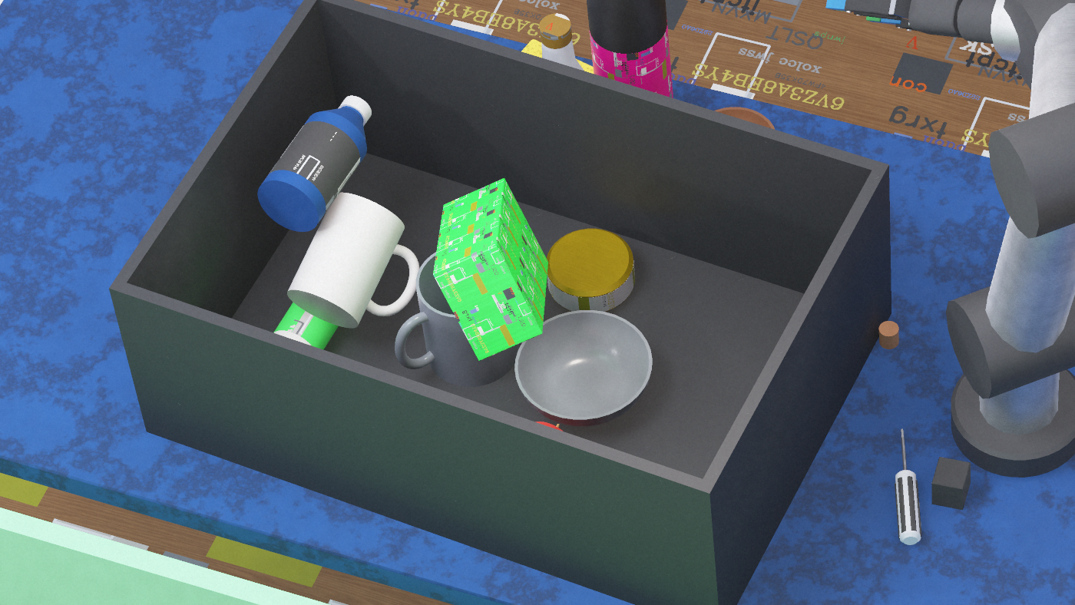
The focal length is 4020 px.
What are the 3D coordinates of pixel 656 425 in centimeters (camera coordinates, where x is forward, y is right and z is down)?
(378.7, 11.2, 11.6)

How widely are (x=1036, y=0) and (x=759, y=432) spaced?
1.511ft

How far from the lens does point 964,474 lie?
368.5 cm

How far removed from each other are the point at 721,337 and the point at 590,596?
1.042ft

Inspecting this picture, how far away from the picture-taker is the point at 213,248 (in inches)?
150.30

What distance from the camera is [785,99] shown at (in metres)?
5.105

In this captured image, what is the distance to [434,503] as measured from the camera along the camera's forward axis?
3690mm

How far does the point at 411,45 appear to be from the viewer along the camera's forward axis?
12.643ft

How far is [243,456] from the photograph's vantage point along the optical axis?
378.6 centimetres

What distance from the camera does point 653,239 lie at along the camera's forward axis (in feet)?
12.847

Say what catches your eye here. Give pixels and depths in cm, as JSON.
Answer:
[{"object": "box", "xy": [491, 269], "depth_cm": 358.7}, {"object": "screwdriver", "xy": [907, 502], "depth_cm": 368.8}]

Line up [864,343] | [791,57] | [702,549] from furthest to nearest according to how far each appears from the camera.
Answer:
[791,57] > [864,343] > [702,549]

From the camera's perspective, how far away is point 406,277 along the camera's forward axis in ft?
12.868

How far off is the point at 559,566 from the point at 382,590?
1.033 meters

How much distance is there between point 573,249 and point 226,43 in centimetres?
48.7

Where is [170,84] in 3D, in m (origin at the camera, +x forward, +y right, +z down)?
(4.108, -0.375, -0.222)

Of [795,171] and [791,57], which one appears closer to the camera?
[795,171]

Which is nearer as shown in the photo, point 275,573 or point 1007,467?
point 1007,467
